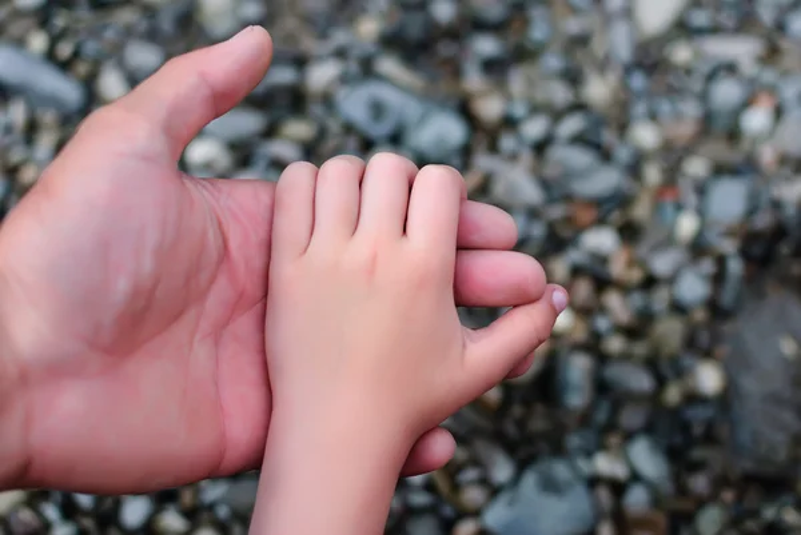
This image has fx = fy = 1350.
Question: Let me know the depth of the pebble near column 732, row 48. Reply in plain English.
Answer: Looks like 76.7 centimetres.

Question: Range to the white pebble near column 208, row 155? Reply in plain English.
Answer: Around 74.3 centimetres.

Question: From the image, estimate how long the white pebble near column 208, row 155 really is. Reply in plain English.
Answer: 2.6 centimetres or so.

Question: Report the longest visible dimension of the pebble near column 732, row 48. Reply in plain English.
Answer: It measures roughly 4.1 centimetres.

